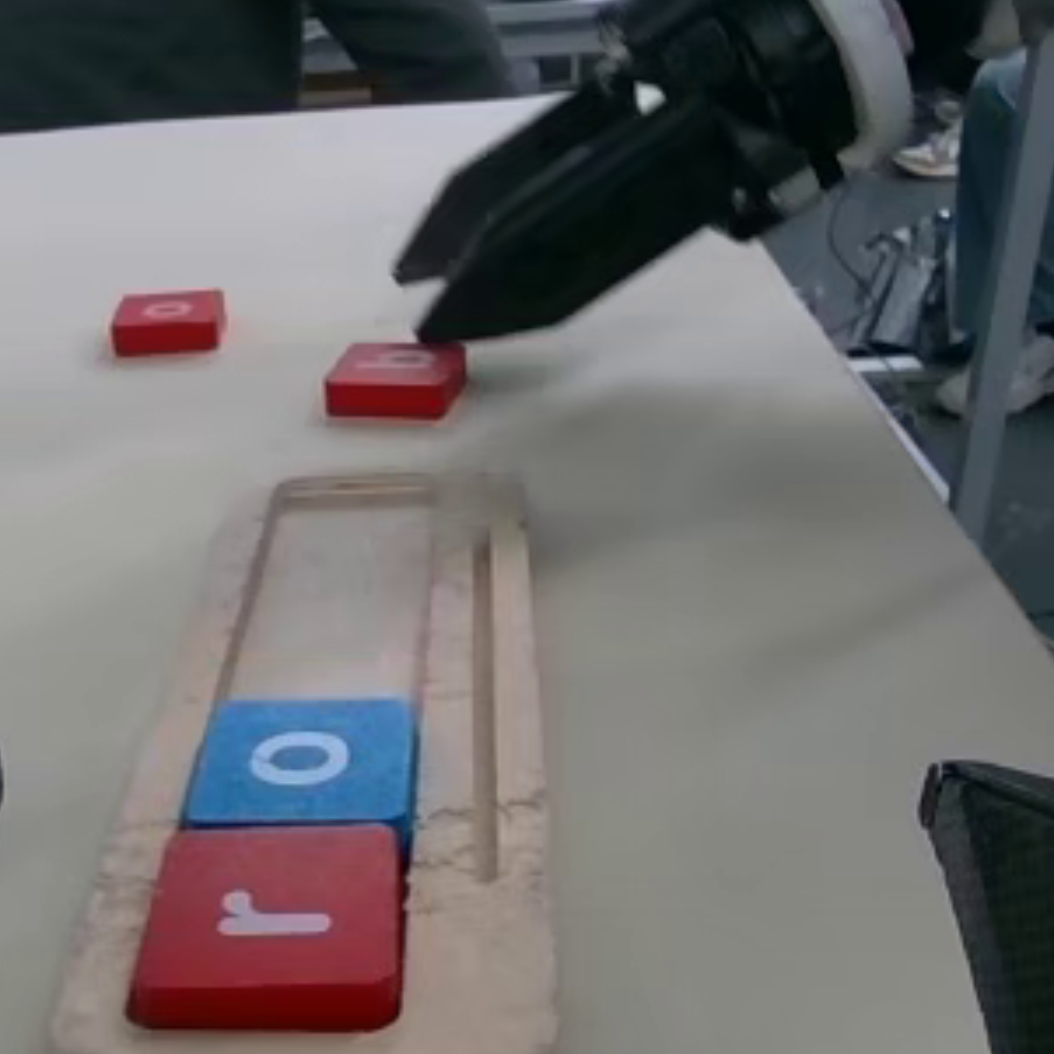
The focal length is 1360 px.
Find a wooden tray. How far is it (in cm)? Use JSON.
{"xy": [369, 583], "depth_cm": 24.8}
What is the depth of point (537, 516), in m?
0.276
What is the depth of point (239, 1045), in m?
0.153
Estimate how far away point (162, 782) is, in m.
0.194
